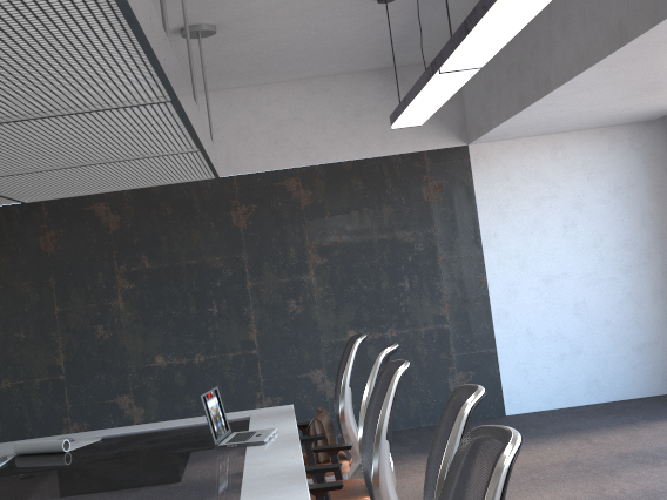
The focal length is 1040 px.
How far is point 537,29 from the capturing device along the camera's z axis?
7080mm

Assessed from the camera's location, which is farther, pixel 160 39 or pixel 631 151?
pixel 631 151

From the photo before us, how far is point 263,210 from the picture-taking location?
968 cm

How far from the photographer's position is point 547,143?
9.87 m

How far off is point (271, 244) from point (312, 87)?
153cm

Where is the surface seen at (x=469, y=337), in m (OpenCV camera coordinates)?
(1.25, 0.81, 9.78)

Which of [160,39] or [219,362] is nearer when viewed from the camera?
[160,39]

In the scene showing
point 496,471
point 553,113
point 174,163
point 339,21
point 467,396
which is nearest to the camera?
point 496,471

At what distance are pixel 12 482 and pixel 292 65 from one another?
4950 mm

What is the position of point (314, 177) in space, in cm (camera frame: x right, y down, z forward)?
(-18, -68, 972)

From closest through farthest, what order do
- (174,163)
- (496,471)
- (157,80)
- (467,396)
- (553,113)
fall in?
1. (496,471)
2. (467,396)
3. (157,80)
4. (174,163)
5. (553,113)

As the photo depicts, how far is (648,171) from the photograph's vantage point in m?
9.92

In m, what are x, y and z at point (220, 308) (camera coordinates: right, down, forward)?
(-1.05, 0.54, 9.64)

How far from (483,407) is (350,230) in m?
2.05

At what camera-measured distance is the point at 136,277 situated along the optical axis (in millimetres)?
9597

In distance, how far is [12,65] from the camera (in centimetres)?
304

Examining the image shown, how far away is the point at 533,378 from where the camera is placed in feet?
32.2

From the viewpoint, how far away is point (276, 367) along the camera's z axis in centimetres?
966

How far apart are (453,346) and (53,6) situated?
7.65 m

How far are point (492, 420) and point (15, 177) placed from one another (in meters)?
5.38

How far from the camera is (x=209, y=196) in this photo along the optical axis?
9.65 meters

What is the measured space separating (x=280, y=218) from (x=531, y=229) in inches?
92.4
